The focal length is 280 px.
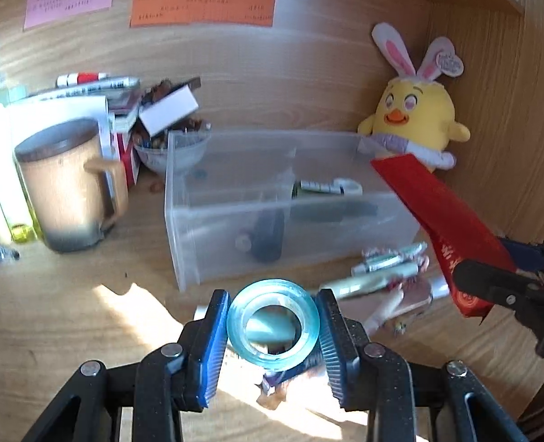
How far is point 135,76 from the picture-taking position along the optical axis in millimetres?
329

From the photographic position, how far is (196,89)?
1.226 ft

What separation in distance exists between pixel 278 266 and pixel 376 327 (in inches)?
3.90

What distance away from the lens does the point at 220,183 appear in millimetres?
343

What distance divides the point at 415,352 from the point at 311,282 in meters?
0.109

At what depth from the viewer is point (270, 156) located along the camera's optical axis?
342mm

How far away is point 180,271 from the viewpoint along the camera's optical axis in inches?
8.00

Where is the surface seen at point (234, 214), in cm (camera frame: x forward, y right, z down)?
(18.8, -2.5, -0.4)

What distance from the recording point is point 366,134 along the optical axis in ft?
1.577

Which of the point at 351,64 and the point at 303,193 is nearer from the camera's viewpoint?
the point at 303,193

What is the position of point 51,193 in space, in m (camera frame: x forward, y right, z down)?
(0.182, -0.187, -0.025)

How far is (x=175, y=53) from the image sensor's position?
331 mm

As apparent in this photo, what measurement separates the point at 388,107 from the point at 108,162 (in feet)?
1.349

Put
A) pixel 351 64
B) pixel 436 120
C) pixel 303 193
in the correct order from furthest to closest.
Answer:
pixel 351 64, pixel 436 120, pixel 303 193

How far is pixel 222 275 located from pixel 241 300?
116mm

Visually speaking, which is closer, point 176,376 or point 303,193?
point 176,376

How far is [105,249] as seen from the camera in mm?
242
